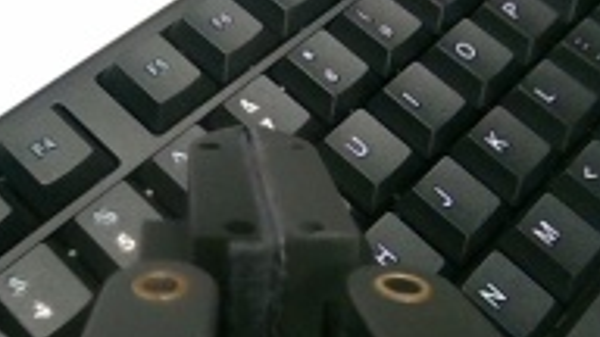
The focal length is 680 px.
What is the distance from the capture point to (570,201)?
0.469 feet

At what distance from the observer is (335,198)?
9.2 cm

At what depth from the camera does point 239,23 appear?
0.481 ft

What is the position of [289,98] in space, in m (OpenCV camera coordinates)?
(-0.003, -0.014, 0.139)

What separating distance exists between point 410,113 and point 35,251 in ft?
0.258

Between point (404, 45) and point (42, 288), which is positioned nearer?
point (42, 288)

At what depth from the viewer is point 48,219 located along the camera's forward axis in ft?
0.392

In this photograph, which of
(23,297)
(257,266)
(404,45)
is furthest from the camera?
(404,45)

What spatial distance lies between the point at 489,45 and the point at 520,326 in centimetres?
6.4

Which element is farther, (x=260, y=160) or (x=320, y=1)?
(x=320, y=1)

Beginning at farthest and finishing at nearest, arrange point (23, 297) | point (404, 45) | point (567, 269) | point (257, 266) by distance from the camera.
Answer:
point (404, 45)
point (567, 269)
point (23, 297)
point (257, 266)

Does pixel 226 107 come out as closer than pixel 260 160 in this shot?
No

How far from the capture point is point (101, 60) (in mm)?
138

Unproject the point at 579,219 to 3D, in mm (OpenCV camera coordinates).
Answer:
(53, 10, 141)

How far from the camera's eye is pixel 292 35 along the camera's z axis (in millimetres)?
153

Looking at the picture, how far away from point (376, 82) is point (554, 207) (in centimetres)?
4.4

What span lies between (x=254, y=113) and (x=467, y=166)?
0.045 m

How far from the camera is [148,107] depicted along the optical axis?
13.4cm

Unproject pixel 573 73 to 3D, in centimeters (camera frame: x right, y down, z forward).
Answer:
(5.9, -2.0, 16.2)

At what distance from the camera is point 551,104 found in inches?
6.07

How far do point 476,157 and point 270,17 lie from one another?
5.3cm

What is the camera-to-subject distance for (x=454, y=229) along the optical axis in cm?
13.2
